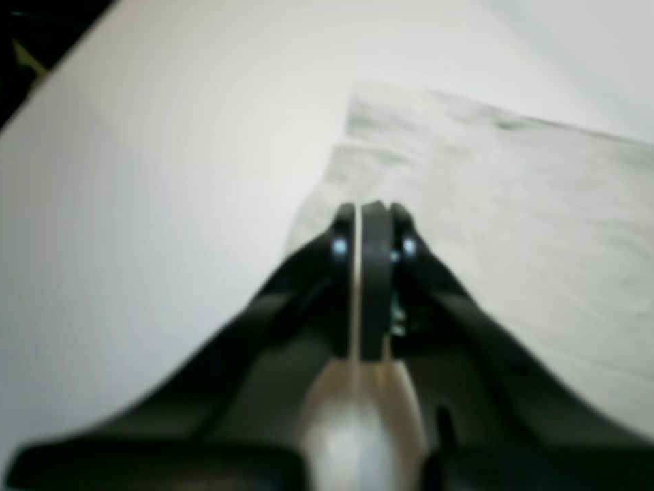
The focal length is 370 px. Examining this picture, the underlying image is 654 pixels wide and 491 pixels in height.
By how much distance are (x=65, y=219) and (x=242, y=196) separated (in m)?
0.103

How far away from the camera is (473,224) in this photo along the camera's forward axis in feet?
0.516

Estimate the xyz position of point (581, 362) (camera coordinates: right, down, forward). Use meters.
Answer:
(0.094, 0.043, 0.126)

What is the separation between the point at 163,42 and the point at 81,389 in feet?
0.718

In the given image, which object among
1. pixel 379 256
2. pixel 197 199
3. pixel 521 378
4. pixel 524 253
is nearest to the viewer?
pixel 521 378

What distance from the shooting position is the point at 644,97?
0.525 feet

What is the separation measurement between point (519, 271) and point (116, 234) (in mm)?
199

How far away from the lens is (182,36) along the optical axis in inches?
10.21

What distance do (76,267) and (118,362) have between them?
2.39 inches

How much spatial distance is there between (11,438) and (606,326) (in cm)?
25.4

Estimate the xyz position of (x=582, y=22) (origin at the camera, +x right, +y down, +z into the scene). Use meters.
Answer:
(0.137, -0.120, 0.185)

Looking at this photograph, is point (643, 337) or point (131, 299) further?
point (131, 299)

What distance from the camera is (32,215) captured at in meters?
0.226

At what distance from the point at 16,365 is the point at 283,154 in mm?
163

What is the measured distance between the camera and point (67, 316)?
0.633 ft

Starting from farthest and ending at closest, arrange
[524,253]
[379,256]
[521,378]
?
[524,253]
[379,256]
[521,378]

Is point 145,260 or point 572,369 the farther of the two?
point 145,260

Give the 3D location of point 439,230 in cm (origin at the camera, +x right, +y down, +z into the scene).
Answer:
(5.0, -0.6, 16.0)

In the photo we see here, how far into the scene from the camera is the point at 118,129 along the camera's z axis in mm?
238

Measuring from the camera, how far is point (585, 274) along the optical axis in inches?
5.43

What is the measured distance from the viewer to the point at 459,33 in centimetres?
20.1

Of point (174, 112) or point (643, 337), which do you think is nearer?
point (643, 337)

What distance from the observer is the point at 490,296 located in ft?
0.471
